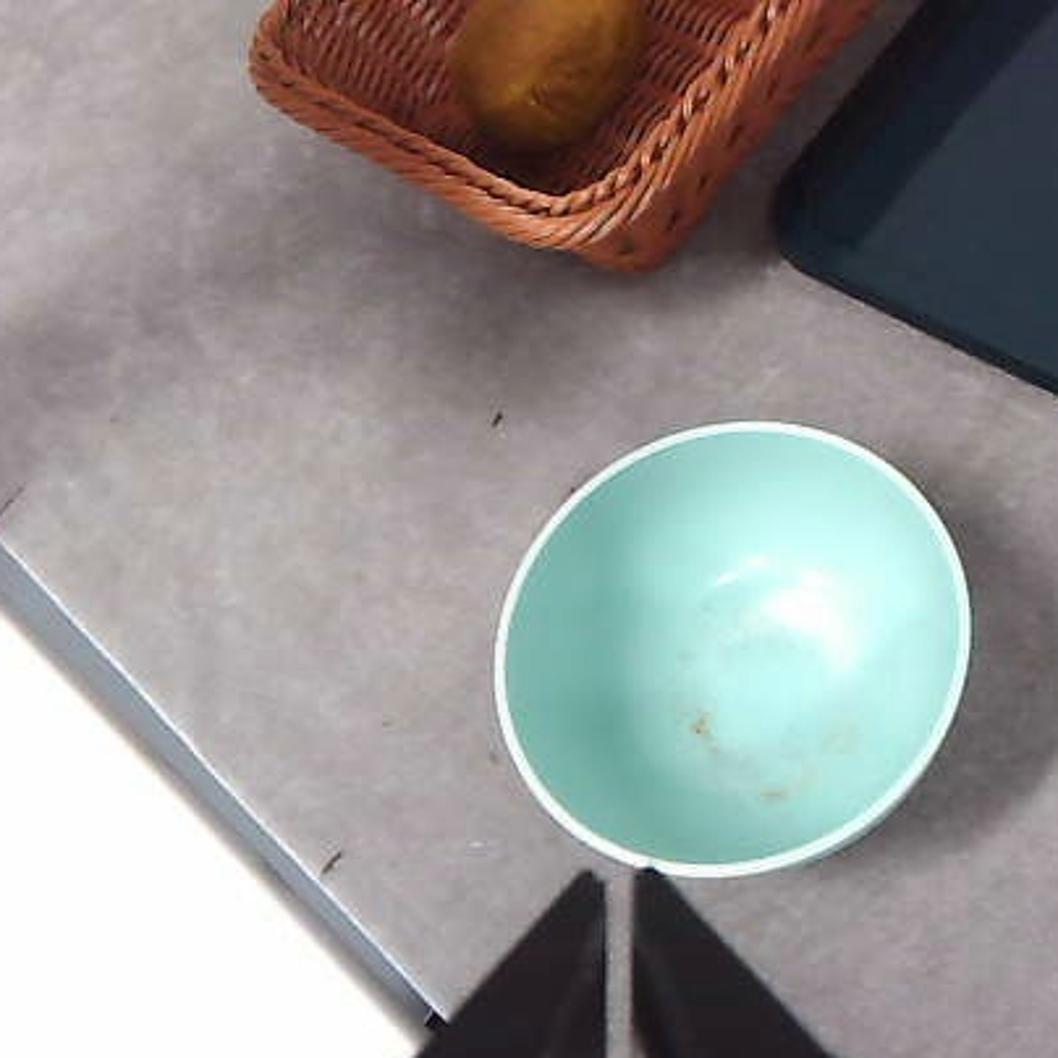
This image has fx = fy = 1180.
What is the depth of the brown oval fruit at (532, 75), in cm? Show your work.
True span ~ 6.2 cm
Opposite edges: (454, 75), (632, 75)
Span in the image = 632 - 454 = 178 px
Distance from the camera = focal length * true span / span in the image = 1180 * 6.2 / 178 = 41.1 cm
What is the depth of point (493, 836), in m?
0.354
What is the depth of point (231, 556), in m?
0.426
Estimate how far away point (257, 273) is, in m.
0.475
